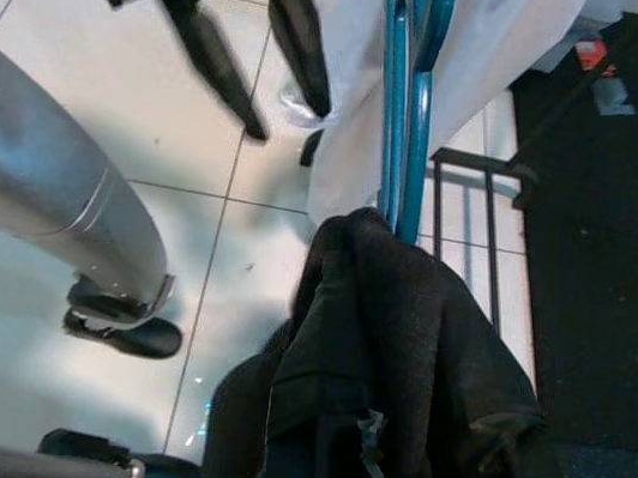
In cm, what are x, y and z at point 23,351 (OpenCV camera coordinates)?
(-45.2, 17.2, 77.3)

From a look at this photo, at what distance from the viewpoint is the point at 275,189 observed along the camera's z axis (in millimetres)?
982

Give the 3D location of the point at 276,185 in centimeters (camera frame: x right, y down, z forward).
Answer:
(-8.6, -10.9, 98.7)

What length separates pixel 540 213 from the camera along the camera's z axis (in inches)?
38.86

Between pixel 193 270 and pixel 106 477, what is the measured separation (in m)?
0.486

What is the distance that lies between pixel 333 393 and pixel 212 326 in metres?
0.819

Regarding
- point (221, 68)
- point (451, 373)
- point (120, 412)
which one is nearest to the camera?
point (451, 373)

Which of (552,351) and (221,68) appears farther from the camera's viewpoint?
(552,351)

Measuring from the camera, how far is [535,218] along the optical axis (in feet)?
3.226

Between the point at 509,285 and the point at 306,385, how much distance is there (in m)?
0.943

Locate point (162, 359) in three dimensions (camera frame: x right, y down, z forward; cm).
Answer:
(-25.5, 19.7, 81.5)

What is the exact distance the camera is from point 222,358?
828 mm

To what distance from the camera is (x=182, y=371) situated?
31.97 inches

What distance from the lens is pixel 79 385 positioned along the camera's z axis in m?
0.776

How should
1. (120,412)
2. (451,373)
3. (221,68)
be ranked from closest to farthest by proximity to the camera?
(451,373) < (221,68) < (120,412)

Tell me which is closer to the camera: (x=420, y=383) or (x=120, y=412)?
(x=420, y=383)

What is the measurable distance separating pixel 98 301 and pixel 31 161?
0.215 m

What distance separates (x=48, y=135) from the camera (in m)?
0.316

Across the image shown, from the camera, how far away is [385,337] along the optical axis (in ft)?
0.252

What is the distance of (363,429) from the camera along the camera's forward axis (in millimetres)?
66

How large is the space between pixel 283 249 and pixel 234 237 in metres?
0.095

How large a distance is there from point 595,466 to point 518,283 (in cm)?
33.0

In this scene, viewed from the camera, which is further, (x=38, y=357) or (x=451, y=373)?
(x=38, y=357)
